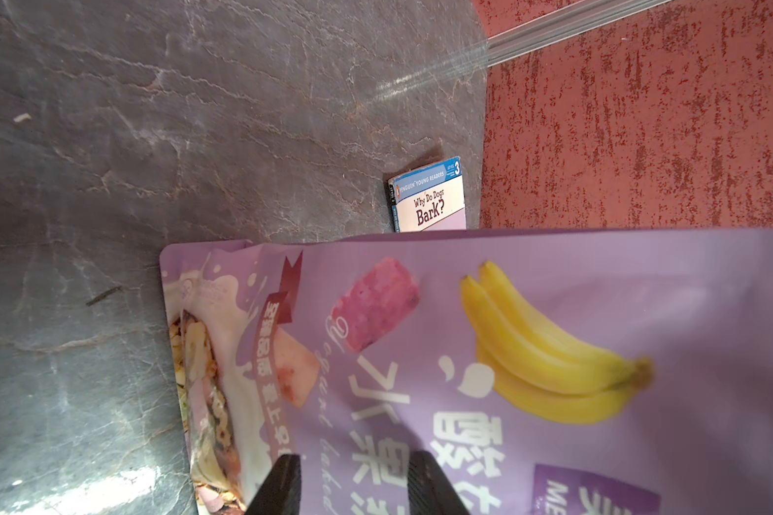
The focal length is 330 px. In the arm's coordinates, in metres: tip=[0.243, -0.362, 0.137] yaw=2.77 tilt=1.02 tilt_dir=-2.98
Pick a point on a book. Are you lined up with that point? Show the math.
Book: at (425, 193)
Where the gripper would land if lowered straight down: (273, 434)
Error right in the image: about 0.285 m
Error up in the image: about 0.138 m
Image right, in the arm's axes = (cos(yaw), sin(yaw)) = (cos(2.77), sin(2.77)) = (-0.932, 0.363)
Image up, in the arm's axes = (-sin(yaw), cos(yaw)) = (-0.363, -0.932)
Move = error right * image right + error up * image up = 0.285 * (-0.932, 0.363) + 0.138 * (-0.363, -0.932) = (-0.316, -0.025) m
Target = tip + move = (0.243, -0.362) + (-0.316, -0.025) = (-0.073, -0.387) m
Distance to move = sqrt((-0.316)^2 + (-0.025)^2) = 0.317 m
Lined up (within 0.02 m)? 0.317 >= 0.02, so no
